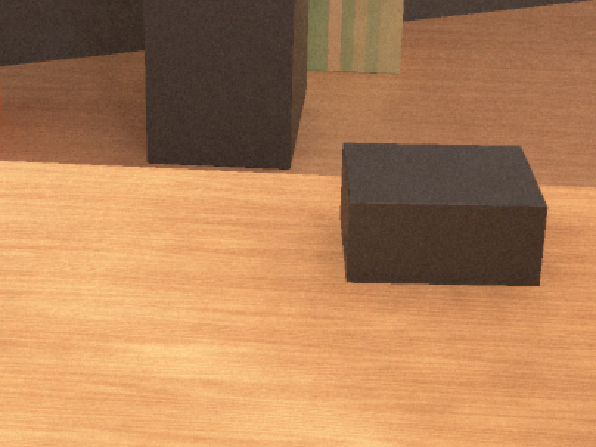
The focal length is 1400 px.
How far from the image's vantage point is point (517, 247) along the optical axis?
2.740ft

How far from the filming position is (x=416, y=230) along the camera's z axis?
2.725 feet

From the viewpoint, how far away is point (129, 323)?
788 millimetres

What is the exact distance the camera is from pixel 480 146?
3.005ft

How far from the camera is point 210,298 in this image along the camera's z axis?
0.820 metres

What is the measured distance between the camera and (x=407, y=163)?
2.904ft

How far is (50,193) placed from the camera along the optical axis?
0.965 metres

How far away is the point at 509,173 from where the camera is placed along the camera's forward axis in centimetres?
87.2

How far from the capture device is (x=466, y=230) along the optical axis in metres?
0.831
